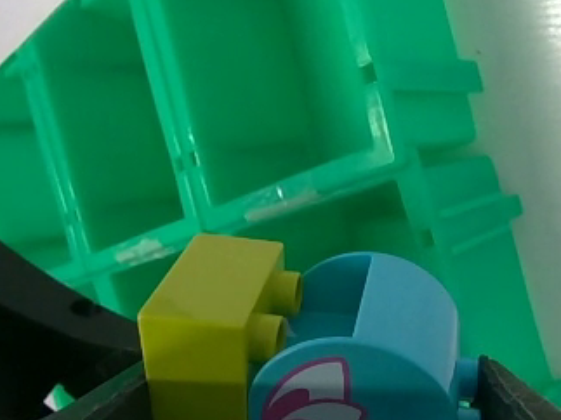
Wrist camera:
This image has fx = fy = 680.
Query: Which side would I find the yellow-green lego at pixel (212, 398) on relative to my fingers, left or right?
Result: left
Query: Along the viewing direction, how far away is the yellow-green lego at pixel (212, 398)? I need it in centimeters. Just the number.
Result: 12.7
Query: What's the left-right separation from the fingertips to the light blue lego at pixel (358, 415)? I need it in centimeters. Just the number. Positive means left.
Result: -0.8
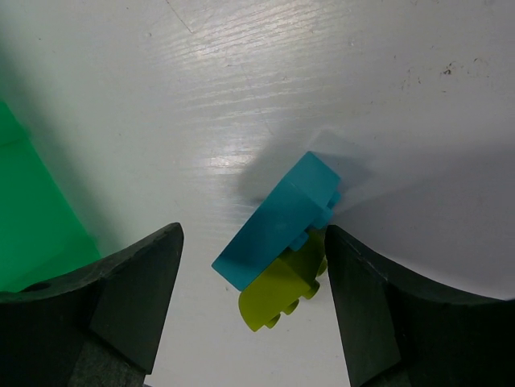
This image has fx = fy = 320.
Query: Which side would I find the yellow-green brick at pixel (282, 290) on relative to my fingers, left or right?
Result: right
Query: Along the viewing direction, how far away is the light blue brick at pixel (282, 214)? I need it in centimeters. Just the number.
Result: 12.1
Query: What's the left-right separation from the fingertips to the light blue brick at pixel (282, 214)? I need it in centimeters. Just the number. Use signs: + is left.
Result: -1.2
